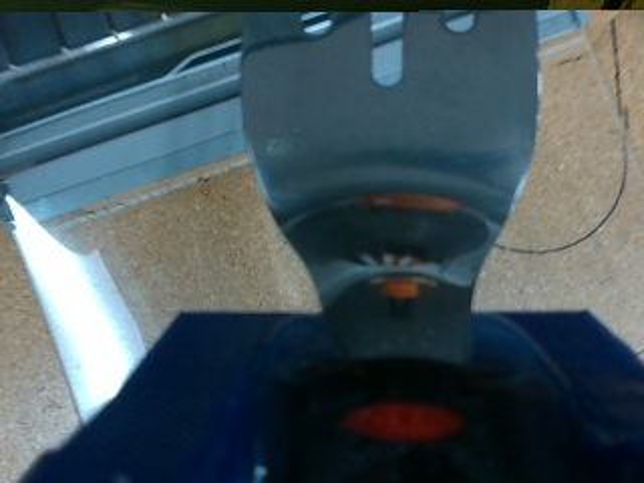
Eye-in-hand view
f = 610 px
what is distance of pixel <77, 242> to the camera
Roughly is fine. Write numbers in words.
=> thirty-four centimetres
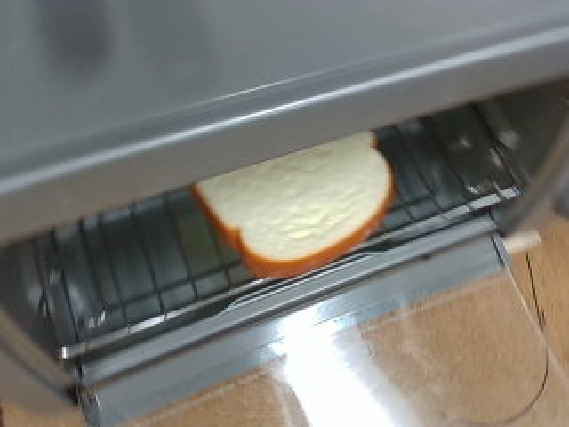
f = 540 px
what is distance of pixel <244, 402> to the camera
Roughly is fine. Write numbers in words.
=> thirty-eight centimetres
